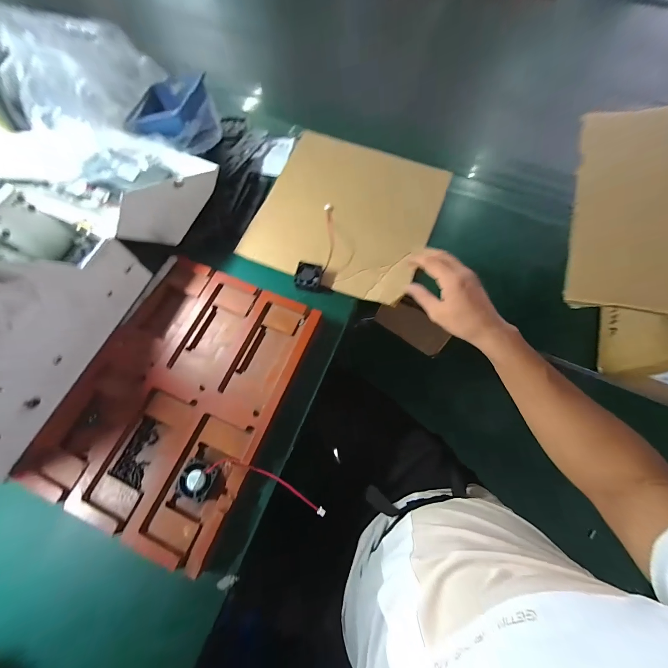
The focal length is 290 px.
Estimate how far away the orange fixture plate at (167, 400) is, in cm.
38.9
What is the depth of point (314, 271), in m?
0.468
